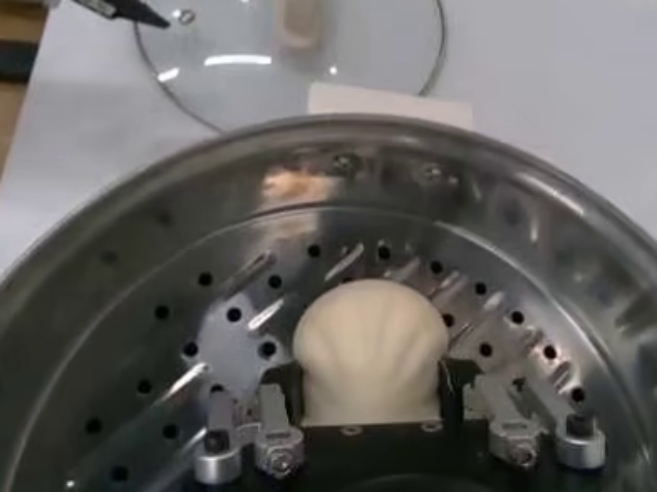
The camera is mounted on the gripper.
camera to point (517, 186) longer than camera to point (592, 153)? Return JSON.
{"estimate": false}
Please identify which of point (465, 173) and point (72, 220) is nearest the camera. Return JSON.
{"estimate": "point (72, 220)"}
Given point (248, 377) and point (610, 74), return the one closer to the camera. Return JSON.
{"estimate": "point (248, 377)"}
